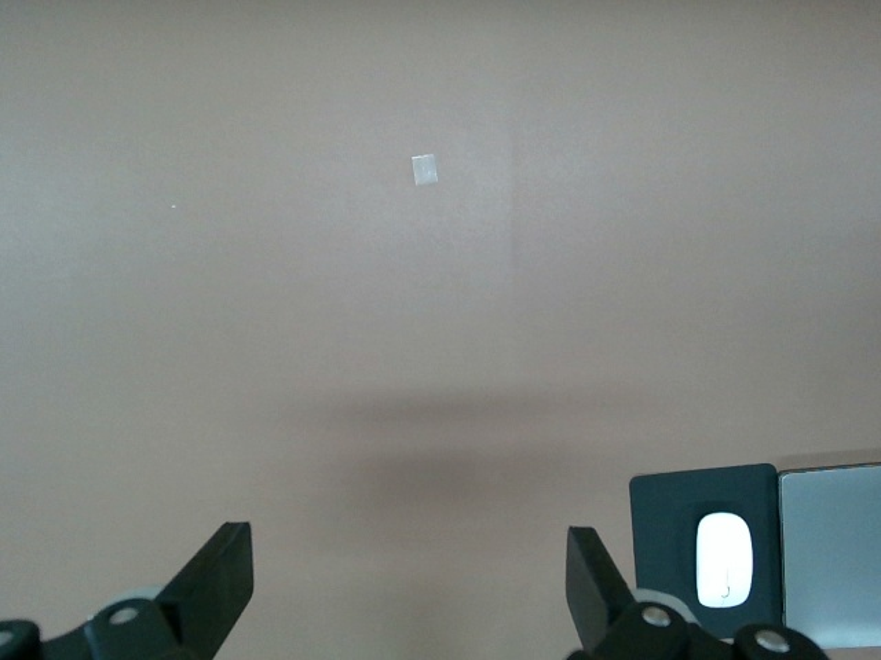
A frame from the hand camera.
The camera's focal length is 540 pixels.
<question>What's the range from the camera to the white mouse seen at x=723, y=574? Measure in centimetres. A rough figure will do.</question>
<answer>59 centimetres.</answer>
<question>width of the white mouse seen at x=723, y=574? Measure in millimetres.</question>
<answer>59 millimetres.</answer>
